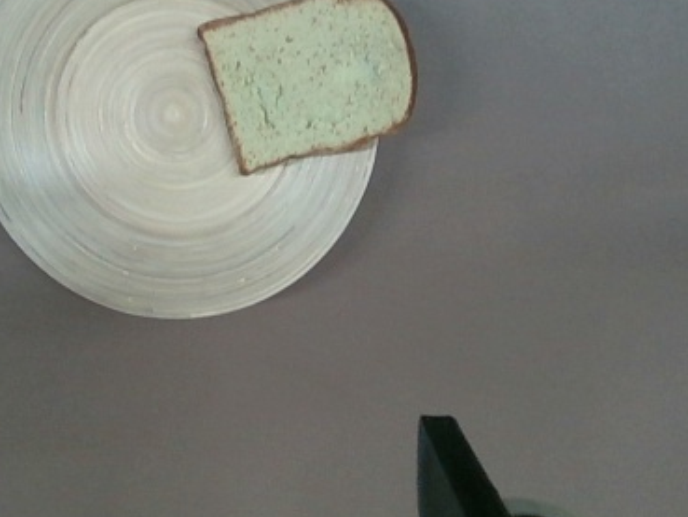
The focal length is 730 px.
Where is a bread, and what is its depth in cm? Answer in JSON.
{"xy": [314, 77], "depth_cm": 50.2}
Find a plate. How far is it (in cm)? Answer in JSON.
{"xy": [118, 114], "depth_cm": 55.5}
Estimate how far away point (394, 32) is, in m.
0.478
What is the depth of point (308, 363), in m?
0.588
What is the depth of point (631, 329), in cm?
56.8
